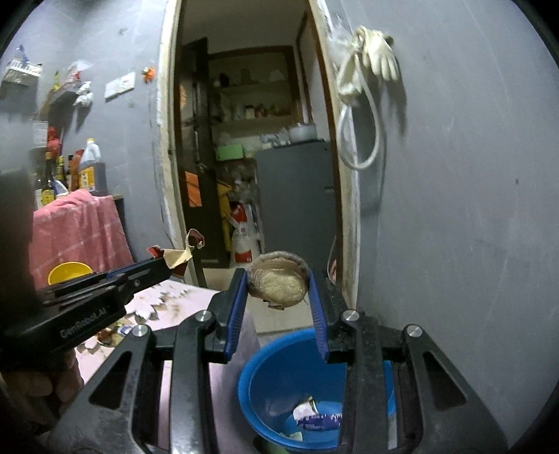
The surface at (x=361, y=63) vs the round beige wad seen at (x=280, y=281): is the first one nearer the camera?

nope

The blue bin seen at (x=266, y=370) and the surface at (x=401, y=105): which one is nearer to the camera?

the blue bin seen at (x=266, y=370)

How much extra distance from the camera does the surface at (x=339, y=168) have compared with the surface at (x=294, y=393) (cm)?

about 43 cm

